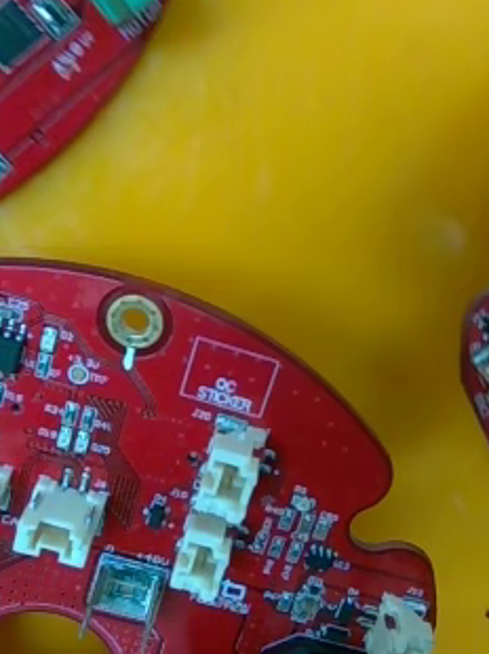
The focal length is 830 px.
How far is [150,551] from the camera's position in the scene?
0.352 feet

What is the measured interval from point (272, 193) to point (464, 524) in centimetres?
5.8

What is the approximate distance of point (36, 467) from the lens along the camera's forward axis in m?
0.104

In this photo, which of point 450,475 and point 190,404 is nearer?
point 190,404

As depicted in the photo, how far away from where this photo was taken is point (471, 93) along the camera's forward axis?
0.359ft

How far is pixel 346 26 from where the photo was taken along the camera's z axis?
4.17 inches

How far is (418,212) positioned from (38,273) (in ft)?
0.166

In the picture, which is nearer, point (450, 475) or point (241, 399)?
point (241, 399)

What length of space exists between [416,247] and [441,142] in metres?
0.014

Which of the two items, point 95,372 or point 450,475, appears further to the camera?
point 450,475

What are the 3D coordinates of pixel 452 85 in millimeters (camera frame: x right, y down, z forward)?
(28, -32, 109)

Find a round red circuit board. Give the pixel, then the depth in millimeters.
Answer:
(66, 558), 102 millimeters

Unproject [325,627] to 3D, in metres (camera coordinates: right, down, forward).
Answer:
(0.011, 0.041, 0.111)

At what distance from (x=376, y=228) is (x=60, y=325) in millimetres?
44

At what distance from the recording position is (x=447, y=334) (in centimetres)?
11.7

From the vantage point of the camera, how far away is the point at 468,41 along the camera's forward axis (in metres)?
0.108

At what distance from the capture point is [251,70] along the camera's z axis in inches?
4.17

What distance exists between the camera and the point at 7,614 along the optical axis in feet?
0.363
